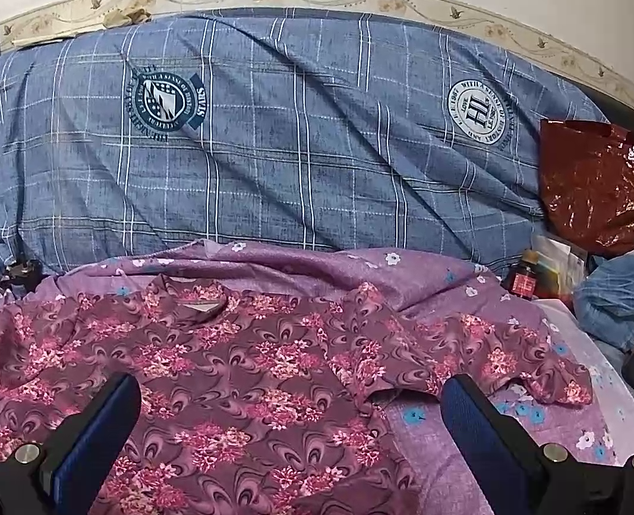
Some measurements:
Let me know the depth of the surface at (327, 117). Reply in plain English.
The depth is 58.1 cm.
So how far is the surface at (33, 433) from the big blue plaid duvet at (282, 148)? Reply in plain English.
The distance is about 53.0 cm.
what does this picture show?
a robot gripper's view of a maroon floral top laid out on a purple flowered sheet, in front of a large blue plaid cover.
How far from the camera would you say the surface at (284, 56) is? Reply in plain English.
Maybe 56.1 cm.
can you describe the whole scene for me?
a dark maroon floral shirt is spread out on a purple sheet with small flowers, with two black and blue gripper fingers reaching in from the bottom. behind it, a blue plaid fabric with round printed emblems covers something big against the wall. off to the right there's a shiny reddish-brown bag, a small dark bottle with a red label and some bunched-up blue fabric.
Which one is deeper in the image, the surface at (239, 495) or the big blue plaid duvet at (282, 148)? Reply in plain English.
The big blue plaid duvet at (282, 148), I'd say.
